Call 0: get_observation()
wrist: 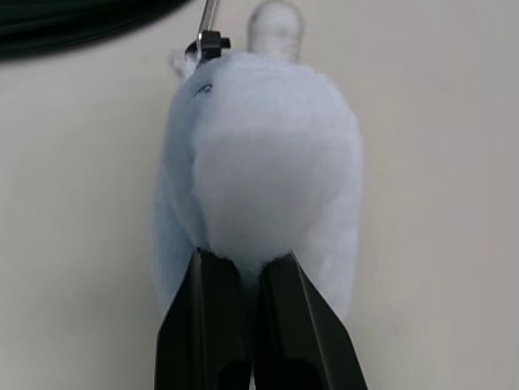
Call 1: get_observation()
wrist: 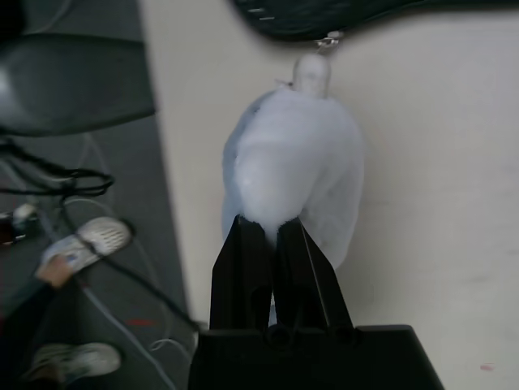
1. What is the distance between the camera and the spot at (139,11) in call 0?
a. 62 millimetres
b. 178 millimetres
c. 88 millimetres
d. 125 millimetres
b
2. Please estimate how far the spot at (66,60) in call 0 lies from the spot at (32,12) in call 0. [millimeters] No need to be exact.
18 millimetres.
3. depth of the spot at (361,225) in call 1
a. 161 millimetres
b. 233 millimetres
b
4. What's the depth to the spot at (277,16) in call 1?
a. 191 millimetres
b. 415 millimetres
a
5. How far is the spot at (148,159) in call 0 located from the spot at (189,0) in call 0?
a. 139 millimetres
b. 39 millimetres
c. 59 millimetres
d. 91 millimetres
c
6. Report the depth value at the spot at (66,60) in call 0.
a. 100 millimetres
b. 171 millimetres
b
